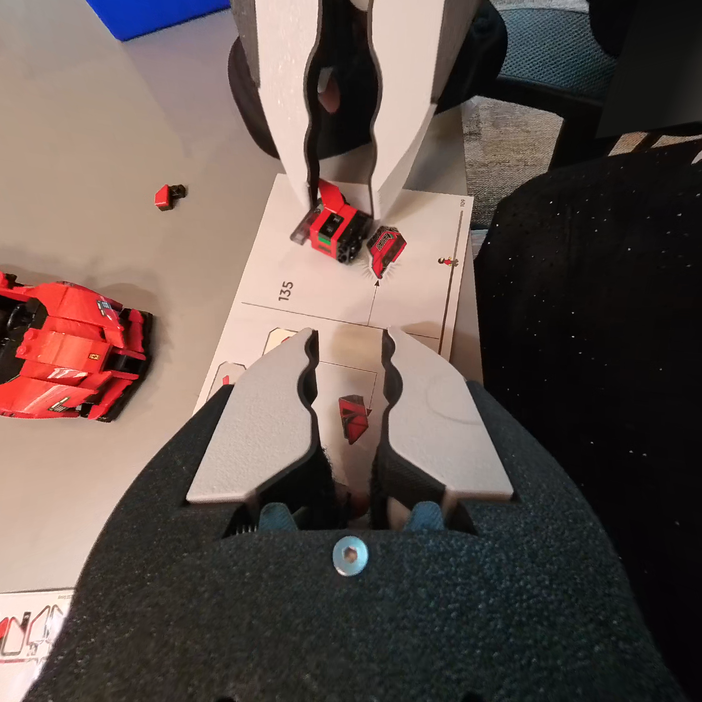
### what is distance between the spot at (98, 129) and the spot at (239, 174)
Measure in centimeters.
12.5

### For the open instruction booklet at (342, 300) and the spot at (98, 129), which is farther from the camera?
spot at (98, 129)

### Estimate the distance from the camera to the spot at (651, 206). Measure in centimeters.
16.0

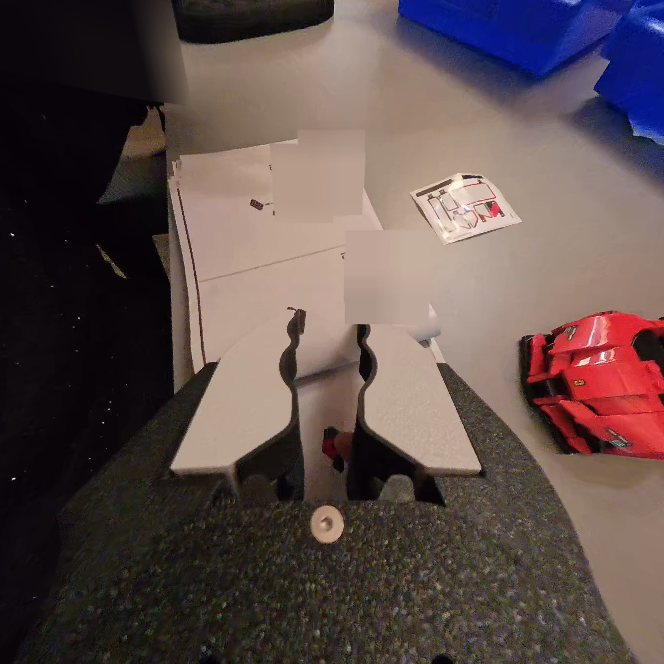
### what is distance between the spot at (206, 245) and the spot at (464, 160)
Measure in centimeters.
21.3

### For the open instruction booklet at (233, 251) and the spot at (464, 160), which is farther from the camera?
spot at (464, 160)

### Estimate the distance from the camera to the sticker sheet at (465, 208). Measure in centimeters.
20.4

